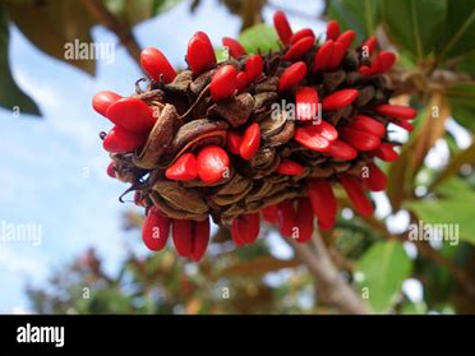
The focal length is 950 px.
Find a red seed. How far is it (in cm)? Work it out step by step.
Location: (132, 115)
Opposite edges: (109, 107), (155, 123)
Size in the image = √((155 - 109)² + (123 - 107)²) = 49 px
Actual size ≈ 1.4 cm
Depth = focal length · actual size / size in the image = 950 · 1.4 / 49 = 27.1 cm
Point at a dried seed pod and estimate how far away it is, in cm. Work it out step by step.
Location: (257, 135)
Opposite edges: (111, 169), (413, 110)
Size in the image = √((413 - 111)² + (169 - 110)²) = 308 px
Actual size ≈ 9.8 cm
Depth = focal length · actual size / size in the image = 950 · 9.8 / 308 = 30.2 cm
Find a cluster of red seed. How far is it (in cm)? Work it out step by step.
Location: (249, 137)
Opposite edges: (109, 167), (413, 109)
Size in the image = √((413 - 109)² + (167 - 109)²) = 309 px
Actual size ≈ 10.0 cm
Depth = focal length · actual size / size in the image = 950 · 10.0 / 309 = 30.7 cm
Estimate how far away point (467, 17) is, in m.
0.38
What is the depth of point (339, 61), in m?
0.33
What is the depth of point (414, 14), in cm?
37.9
